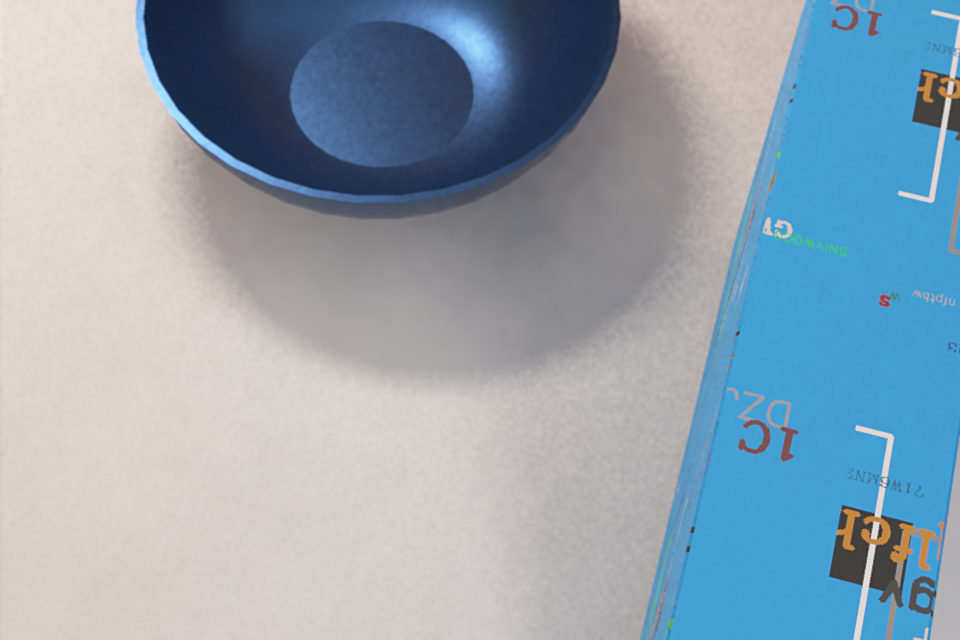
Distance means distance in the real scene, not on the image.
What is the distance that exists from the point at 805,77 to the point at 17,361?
32.1 centimetres

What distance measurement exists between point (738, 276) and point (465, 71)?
0.733 feet

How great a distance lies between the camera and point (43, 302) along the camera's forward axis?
0.644 m

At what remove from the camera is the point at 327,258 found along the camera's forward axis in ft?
2.159

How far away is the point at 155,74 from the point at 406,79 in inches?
4.53

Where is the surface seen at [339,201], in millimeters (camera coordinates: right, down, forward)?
(-50, -42, 602)

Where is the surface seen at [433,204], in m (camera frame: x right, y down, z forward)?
(-0.017, -0.041, 0.610)

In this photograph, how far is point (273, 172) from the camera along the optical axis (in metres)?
0.657

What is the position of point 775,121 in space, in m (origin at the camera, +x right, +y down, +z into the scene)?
(0.093, -0.063, 0.537)

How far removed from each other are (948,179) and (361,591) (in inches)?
10.01

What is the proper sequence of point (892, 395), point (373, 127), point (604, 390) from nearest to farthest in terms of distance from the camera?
point (892, 395), point (604, 390), point (373, 127)

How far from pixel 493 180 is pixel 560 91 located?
0.262ft

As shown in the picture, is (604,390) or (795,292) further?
(604,390)

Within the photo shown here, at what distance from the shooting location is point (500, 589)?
59.2cm

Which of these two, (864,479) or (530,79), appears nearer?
(864,479)

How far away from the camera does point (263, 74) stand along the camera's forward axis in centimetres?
69.4

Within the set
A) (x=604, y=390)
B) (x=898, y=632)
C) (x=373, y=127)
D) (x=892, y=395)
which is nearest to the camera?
(x=898, y=632)

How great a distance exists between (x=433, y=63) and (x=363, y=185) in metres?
0.069

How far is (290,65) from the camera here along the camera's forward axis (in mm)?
699

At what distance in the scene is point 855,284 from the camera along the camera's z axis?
431 mm

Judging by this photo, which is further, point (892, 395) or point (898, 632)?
point (892, 395)

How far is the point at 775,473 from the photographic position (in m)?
0.403

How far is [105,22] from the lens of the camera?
2.341ft
